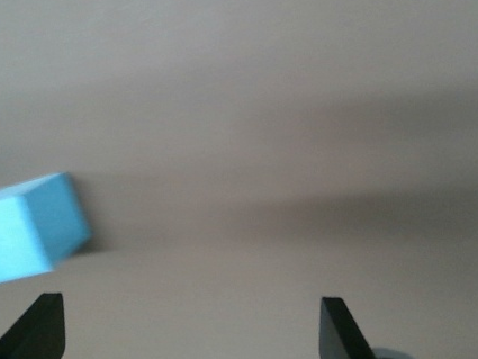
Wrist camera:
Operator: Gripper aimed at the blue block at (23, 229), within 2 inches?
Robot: No
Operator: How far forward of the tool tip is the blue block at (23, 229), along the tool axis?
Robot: 14.6 centimeters more.
